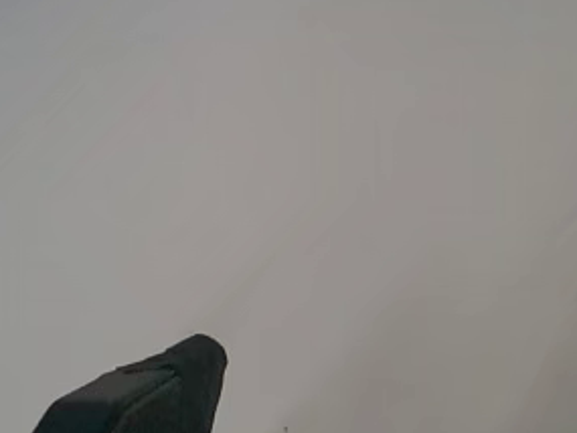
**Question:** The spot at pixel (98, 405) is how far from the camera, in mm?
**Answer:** ~77 mm

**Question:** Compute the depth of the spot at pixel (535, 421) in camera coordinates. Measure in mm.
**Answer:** ~150 mm

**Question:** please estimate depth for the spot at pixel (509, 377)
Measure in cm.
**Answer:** ~15.8 cm

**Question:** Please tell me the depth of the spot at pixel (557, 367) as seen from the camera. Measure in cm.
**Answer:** ~15.6 cm

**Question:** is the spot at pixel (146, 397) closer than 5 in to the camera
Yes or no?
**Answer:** yes

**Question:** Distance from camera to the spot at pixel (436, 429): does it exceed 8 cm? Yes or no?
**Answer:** yes

